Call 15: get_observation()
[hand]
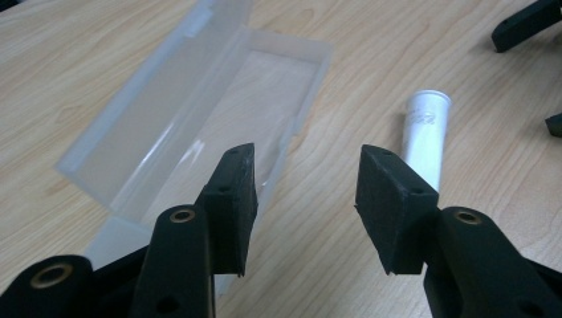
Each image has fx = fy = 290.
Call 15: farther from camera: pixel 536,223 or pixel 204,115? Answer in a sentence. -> Out of pixel 536,223 and pixel 204,115, the one further from the camera is pixel 204,115.
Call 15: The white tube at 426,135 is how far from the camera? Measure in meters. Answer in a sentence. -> The depth of the white tube at 426,135 is 0.167 m.
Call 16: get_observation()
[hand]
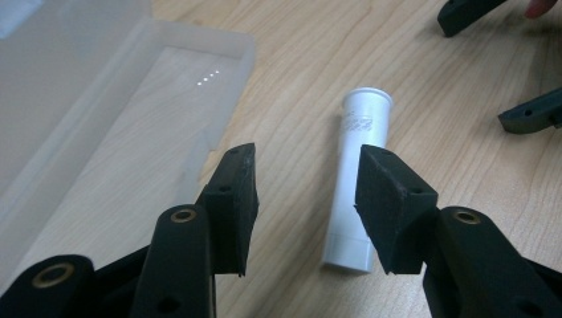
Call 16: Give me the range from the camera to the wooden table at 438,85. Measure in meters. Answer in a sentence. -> Seen from the camera, the wooden table at 438,85 lies at a depth of 0.179 m.
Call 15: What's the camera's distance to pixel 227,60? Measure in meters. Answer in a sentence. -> The distance from the camera to pixel 227,60 is 0.224 m.
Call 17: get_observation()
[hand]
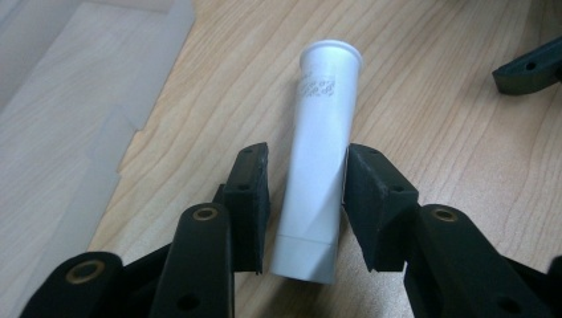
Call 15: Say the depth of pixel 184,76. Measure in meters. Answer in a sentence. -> The z-distance from the camera to pixel 184,76 is 0.159 m.
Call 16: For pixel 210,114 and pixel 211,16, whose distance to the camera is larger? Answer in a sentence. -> Of pixel 210,114 and pixel 211,16, the more remote from the camera is pixel 211,16.
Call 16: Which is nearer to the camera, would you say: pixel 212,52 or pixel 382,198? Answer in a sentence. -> Of the two, pixel 212,52 and pixel 382,198, the one nearest the camera is pixel 382,198.
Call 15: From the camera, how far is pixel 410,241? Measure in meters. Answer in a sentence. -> The z-distance from the camera to pixel 410,241 is 0.075 m.
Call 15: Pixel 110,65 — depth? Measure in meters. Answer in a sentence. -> The distance between the lens and pixel 110,65 is 0.247 m.
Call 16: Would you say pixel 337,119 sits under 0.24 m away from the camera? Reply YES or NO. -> YES
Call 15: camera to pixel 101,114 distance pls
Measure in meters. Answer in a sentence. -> Pixel 101,114 sits 0.107 m from the camera.
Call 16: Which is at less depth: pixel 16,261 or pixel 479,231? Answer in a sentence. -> Of pixel 16,261 and pixel 479,231, the shallower in depth is pixel 479,231.
